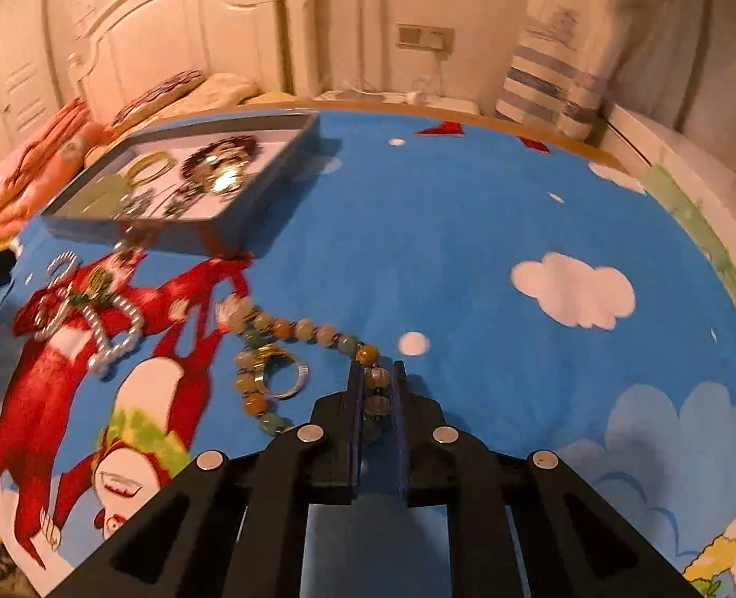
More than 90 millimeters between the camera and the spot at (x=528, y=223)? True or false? true
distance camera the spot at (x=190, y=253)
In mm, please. about 188 millimeters
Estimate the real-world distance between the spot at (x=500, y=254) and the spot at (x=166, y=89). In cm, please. about 109.9 centimeters
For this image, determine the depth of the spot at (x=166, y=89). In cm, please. about 70.6 centimeters
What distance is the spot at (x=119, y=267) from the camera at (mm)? about 185 millimeters
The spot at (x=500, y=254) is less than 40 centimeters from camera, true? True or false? true
